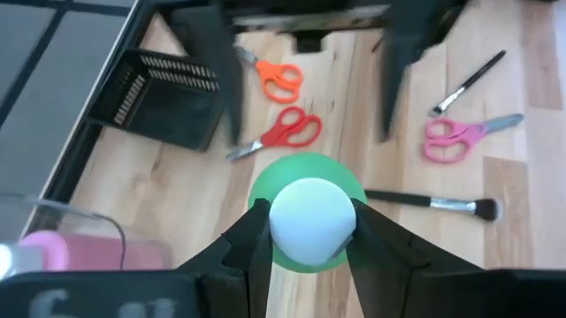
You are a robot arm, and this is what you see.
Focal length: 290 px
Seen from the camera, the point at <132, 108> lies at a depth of three hundred ninety-six millimetres.
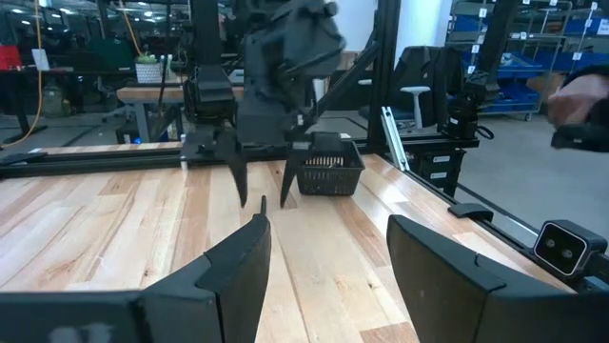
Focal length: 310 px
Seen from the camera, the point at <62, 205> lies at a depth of four hundred fifty-nine millimetres.
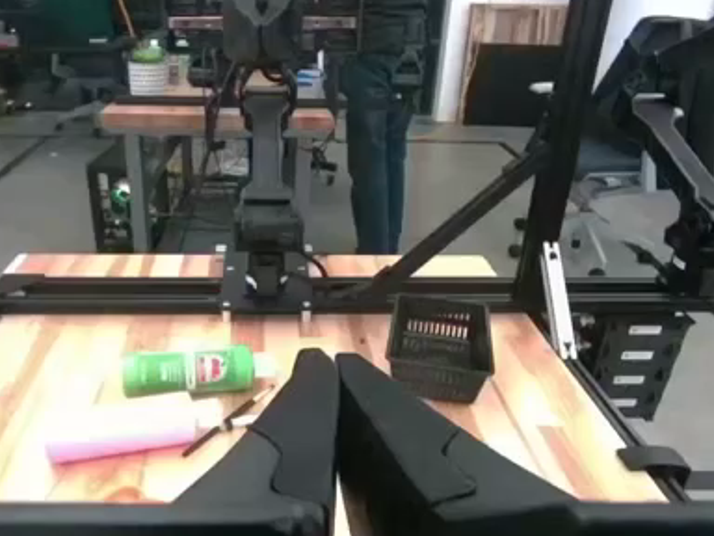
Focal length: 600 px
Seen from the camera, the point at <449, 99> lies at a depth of four thousand two hundred thirty millimetres.
